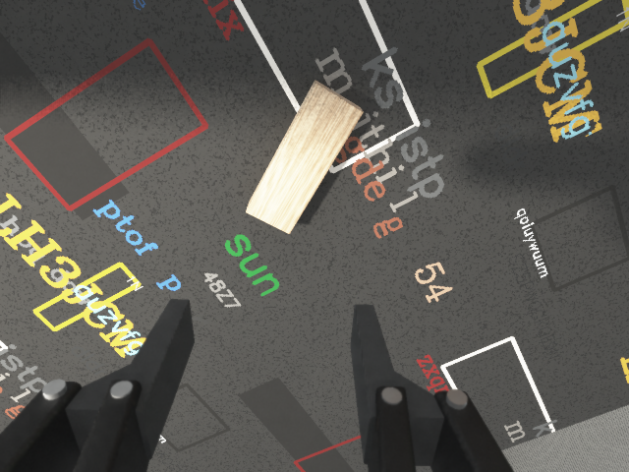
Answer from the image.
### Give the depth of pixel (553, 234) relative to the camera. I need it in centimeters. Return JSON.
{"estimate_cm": 33.7}

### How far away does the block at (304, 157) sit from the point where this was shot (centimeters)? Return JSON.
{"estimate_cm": 28.4}

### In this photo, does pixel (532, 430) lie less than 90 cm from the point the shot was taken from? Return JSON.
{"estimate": true}

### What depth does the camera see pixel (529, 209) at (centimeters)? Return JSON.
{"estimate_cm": 32.7}

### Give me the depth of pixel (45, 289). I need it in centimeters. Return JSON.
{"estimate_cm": 35.0}

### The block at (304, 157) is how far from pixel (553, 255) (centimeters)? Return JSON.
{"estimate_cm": 22.3}

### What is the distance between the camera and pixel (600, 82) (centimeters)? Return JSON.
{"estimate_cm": 28.6}

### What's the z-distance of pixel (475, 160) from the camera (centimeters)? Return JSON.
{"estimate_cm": 30.9}

